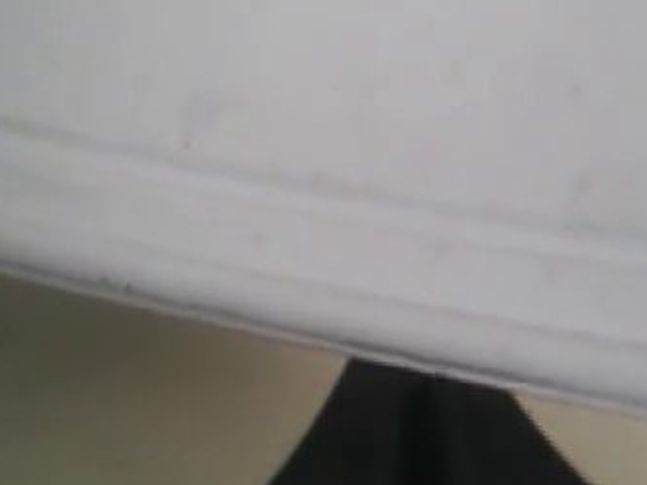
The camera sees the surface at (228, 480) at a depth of 172 mm.
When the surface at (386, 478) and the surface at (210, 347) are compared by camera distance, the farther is the surface at (210, 347).
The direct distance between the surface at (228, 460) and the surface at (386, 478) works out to 92 mm.
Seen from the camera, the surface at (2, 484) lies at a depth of 187 mm.
